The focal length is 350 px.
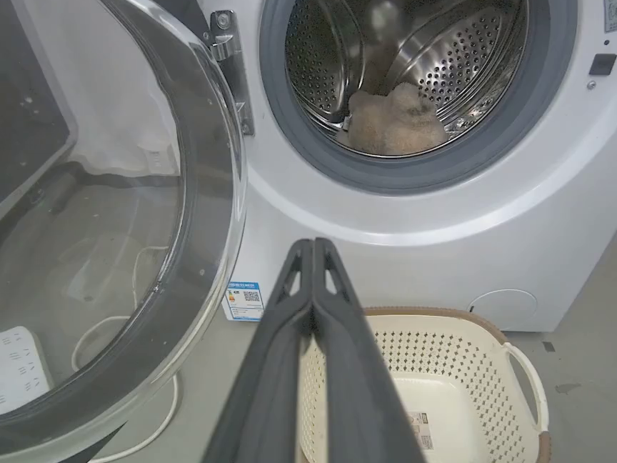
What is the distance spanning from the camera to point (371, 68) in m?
0.738

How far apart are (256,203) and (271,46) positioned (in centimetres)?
20.6

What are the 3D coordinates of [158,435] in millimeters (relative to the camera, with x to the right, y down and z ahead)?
(-241, 329, 564)

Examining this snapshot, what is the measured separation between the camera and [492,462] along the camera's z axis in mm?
467

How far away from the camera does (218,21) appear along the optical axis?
37.6cm

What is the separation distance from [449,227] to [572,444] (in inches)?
14.82

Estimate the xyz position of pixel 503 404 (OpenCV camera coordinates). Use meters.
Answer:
(0.269, 0.240, 0.471)

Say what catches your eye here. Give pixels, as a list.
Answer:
- door (42, 214)

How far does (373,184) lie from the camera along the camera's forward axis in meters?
0.484

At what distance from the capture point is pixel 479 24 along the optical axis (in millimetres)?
610

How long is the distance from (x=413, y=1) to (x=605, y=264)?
71.0 centimetres

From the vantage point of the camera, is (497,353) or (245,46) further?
(497,353)

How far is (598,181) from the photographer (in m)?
0.417

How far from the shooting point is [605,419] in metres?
0.519

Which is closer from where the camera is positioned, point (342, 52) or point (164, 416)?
point (164, 416)

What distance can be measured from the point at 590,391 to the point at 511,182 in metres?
0.400

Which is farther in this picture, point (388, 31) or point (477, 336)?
point (388, 31)

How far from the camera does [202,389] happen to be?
0.618m
